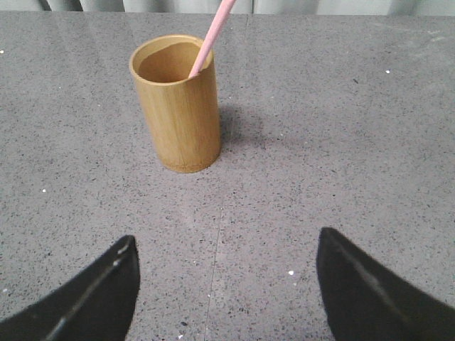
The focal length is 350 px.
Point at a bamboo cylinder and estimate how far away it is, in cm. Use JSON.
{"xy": [179, 104], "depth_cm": 32.3}
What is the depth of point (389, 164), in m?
0.40
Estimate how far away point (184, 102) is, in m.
0.32
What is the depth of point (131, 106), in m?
0.49
